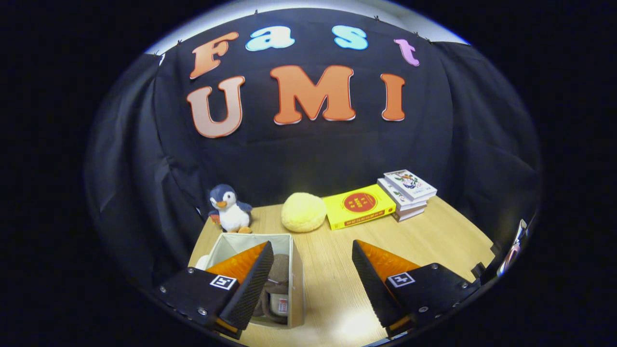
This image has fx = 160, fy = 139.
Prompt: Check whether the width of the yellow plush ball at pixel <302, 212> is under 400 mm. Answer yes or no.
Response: Yes.

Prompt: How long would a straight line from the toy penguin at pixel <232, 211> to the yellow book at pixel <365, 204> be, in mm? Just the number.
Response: 494

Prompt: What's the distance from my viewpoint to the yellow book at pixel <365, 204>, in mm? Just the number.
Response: 583

